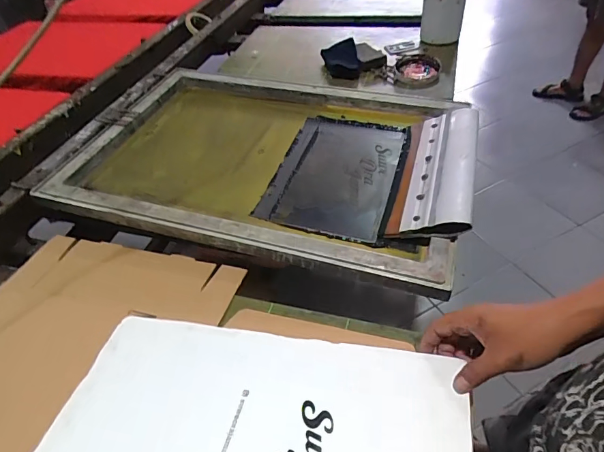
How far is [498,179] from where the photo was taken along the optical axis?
6.679ft

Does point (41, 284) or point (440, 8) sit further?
point (440, 8)

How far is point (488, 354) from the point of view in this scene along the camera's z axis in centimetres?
38.3

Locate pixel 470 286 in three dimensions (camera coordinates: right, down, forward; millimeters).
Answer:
(709, 256, 1741)

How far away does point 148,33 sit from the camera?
1301 millimetres

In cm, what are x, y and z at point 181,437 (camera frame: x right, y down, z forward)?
(-11.9, 21.0, 41.0)

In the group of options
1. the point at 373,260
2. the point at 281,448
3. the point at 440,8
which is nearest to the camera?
the point at 281,448

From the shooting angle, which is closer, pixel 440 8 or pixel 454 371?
pixel 454 371

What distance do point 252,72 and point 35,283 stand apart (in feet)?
2.40

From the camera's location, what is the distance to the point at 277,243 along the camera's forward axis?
0.58 meters

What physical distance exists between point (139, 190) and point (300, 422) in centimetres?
48.4

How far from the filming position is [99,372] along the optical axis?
474 millimetres

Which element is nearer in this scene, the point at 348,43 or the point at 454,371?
the point at 454,371

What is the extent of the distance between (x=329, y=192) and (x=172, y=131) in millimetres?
352

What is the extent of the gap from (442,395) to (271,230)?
1.025 ft

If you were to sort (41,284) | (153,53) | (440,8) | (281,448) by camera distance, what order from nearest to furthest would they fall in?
1. (281,448)
2. (41,284)
3. (440,8)
4. (153,53)

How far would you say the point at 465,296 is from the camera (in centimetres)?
173.0

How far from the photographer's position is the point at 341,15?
4.293 feet

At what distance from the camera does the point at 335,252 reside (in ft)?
1.83

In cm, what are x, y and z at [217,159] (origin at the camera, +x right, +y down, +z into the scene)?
(-15.8, -12.5, 77.6)

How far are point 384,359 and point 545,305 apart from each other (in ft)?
0.53

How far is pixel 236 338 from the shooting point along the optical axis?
1.589 ft

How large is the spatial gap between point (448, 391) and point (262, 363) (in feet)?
0.63
